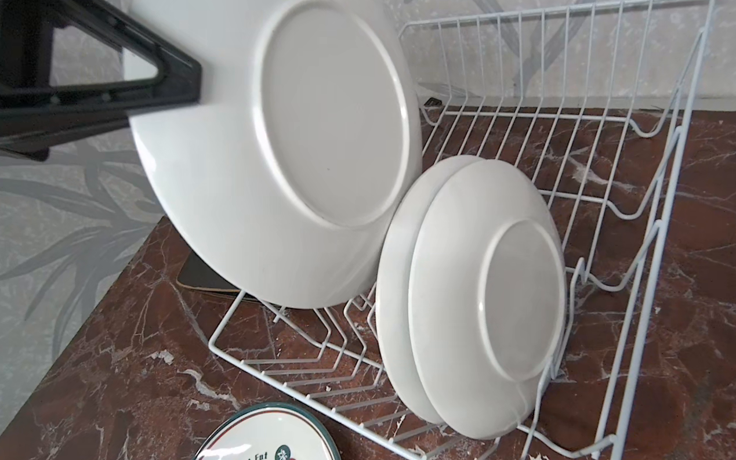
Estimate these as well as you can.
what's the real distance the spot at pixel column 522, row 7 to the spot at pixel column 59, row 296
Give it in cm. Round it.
82 cm
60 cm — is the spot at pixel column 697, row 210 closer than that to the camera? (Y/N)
Y
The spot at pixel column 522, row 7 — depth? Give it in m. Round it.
0.49 m
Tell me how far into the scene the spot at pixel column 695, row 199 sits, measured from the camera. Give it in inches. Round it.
15 in
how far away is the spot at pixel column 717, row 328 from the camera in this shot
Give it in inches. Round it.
12 in
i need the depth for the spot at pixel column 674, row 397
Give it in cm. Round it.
29 cm
